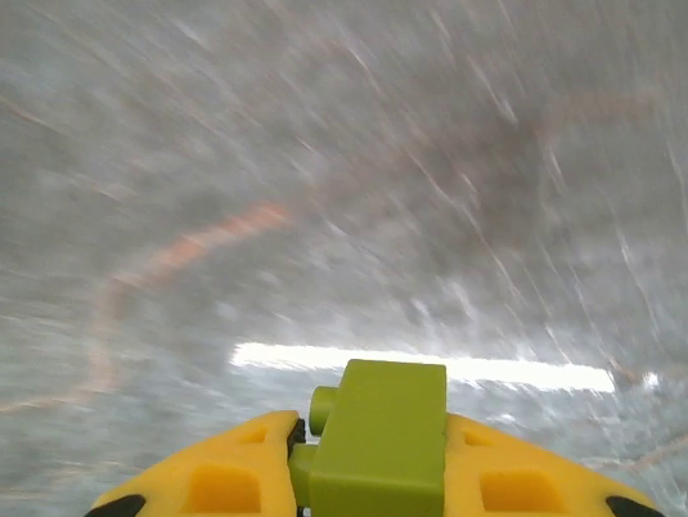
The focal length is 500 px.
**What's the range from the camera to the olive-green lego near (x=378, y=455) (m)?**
about 0.074m

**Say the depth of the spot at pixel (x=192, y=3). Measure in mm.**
about 155mm

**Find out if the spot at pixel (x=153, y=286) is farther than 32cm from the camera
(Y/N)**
N

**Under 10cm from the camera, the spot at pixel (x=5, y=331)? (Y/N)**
N

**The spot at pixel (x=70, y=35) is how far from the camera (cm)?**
about 16.9cm

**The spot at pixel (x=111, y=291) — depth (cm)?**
about 18.9cm

